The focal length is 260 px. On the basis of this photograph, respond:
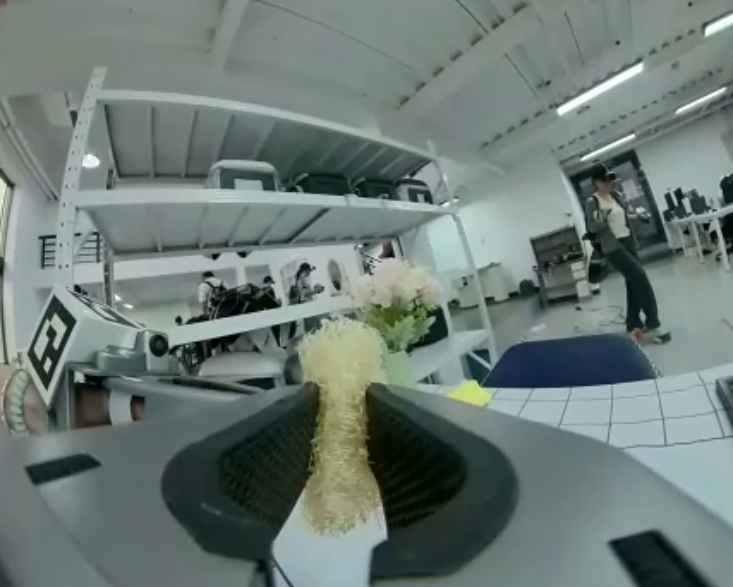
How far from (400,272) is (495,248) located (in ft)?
15.732

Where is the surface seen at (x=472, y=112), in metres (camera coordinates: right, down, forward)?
(1.399, -2.237, 2.707)

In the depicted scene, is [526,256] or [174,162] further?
[526,256]

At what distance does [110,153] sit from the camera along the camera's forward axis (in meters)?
0.730

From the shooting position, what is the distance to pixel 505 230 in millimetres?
4411

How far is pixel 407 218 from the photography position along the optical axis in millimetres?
1578

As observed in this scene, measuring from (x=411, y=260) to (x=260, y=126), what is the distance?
1516 millimetres

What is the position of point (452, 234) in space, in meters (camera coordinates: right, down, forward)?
(1.498, -1.000, 4.330)

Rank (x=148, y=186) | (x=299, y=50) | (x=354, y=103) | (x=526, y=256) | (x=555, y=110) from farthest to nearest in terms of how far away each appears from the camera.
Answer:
1. (x=526, y=256)
2. (x=555, y=110)
3. (x=354, y=103)
4. (x=299, y=50)
5. (x=148, y=186)

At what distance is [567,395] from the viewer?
1.192 ft

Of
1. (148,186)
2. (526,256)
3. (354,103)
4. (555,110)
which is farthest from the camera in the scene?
(526,256)

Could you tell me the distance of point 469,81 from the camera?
214.9 cm

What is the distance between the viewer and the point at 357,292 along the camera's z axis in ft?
1.534

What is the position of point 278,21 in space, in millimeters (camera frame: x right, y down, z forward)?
(-567, -1839, 1137)

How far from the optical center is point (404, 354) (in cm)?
49.8

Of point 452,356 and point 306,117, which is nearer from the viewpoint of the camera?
point 306,117

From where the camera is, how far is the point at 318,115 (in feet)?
5.925

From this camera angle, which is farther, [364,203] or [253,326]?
[364,203]

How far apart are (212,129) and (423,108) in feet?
7.370

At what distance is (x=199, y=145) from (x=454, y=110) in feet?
9.645

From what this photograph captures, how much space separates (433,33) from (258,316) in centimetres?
249.7

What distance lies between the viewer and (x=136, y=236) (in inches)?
31.79

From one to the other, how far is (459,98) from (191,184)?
9.548 feet
